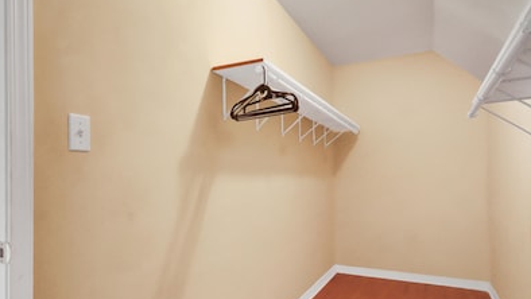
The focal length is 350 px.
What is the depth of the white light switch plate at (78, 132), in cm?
115.4
